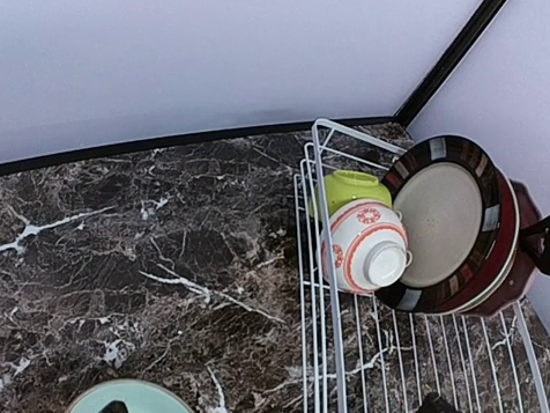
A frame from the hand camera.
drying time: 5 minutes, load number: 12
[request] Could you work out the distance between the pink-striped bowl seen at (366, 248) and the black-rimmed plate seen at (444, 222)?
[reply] about 11.5 cm
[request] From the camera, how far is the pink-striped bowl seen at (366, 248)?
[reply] about 40.3 cm
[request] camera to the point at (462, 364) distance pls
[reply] about 50.2 cm
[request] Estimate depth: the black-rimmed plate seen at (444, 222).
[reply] about 44.1 cm
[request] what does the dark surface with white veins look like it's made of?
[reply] marble or marble-look stone
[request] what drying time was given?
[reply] 5 minutes
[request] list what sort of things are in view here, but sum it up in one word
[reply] dishes
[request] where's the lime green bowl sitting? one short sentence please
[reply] it's in the white wire rack, next to the white and orange bowl.
